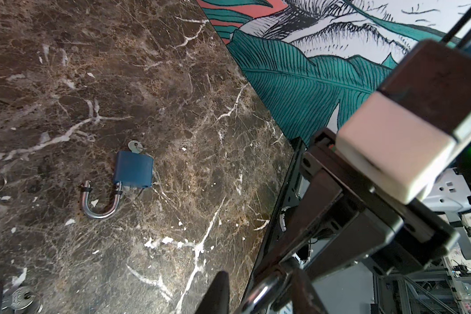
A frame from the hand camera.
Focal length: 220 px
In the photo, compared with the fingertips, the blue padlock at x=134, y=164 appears higher.
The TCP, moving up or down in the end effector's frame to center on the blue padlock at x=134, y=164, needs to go 5.7 cm down.
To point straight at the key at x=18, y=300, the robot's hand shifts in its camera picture down.
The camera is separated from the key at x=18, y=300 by 19.1 cm.
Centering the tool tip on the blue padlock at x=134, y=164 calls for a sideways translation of 15.8 cm left.
